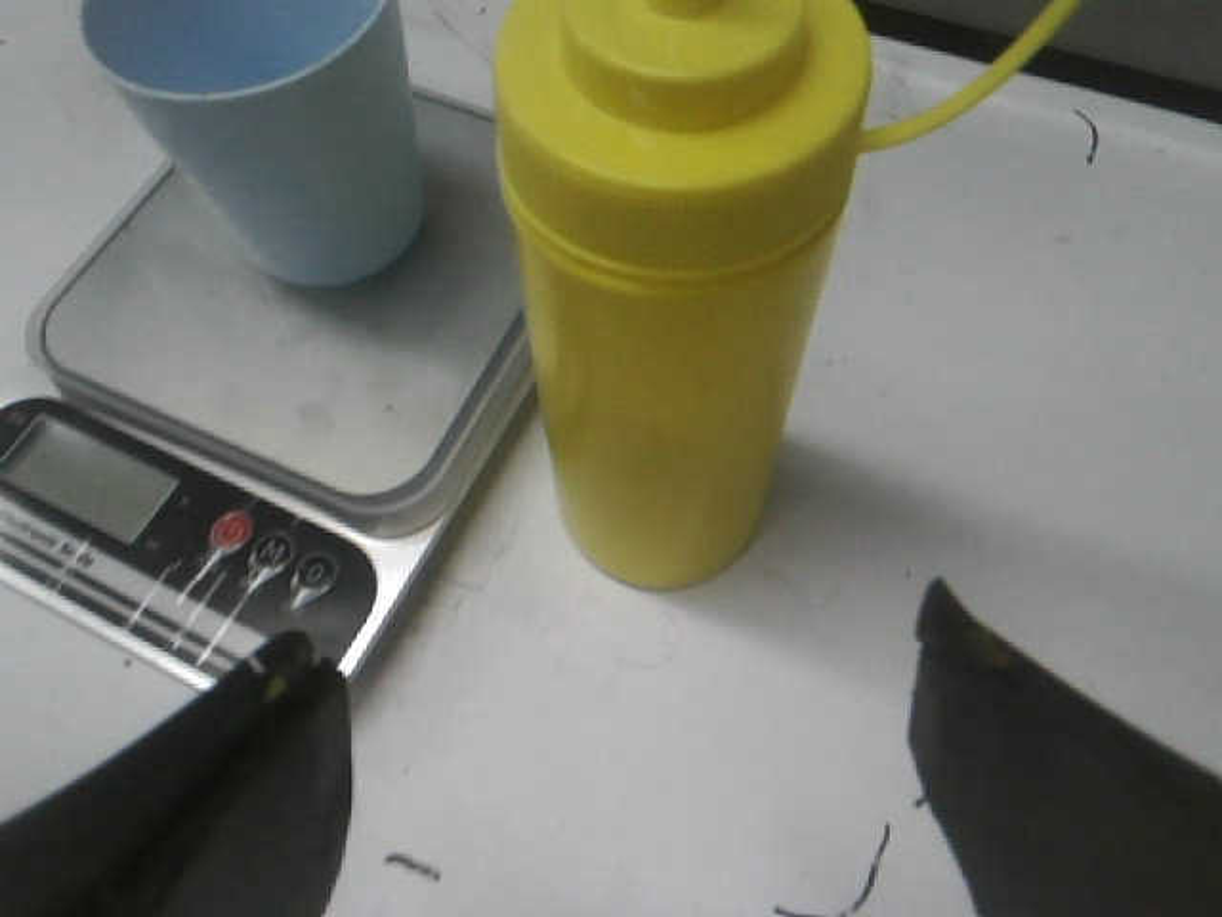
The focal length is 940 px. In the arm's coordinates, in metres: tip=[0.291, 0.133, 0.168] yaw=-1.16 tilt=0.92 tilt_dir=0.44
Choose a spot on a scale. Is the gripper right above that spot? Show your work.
Scale: at (252, 453)
Where the gripper would land: (653, 871)
Offset right in the picture ≈ -0.108 m
Offset up in the picture ≈ 0.104 m
Picture right, in the arm's axes = (cos(yaw), sin(yaw)) = (cos(-1.16), sin(-1.16)) = (0.399, -0.917)
Picture up, in the arm's axes = (-sin(yaw), cos(yaw)) = (0.917, 0.399)
Move = offset right · picture right + offset up · picture up = -0.108 · (0.399, -0.917) + 0.104 · (0.917, 0.399) = (0.052, 0.141) m
Goal = tip + move = (0.291, 0.133) + (0.052, 0.141) = (0.343, 0.274) m
Length of the move = √(0.052² + 0.141²) = 0.150 m
Lined up (within 0.02 m)? 0.150 ≥ 0.02, so no
